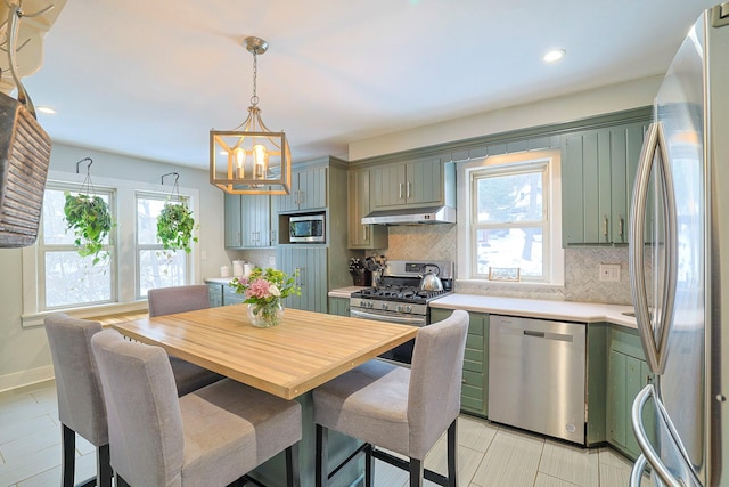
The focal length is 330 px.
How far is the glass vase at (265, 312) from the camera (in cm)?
201.8
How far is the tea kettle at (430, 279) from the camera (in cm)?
330.7
